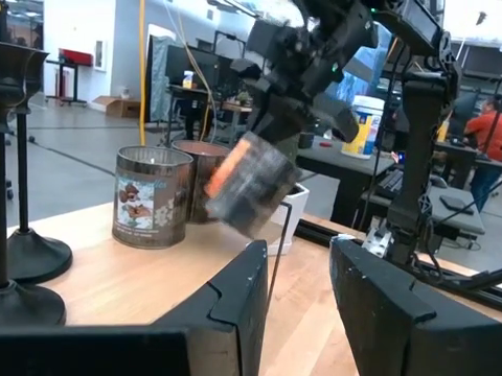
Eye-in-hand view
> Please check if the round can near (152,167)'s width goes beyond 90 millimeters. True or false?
false
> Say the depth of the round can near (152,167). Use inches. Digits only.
12.3
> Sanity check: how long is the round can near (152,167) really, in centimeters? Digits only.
10.8
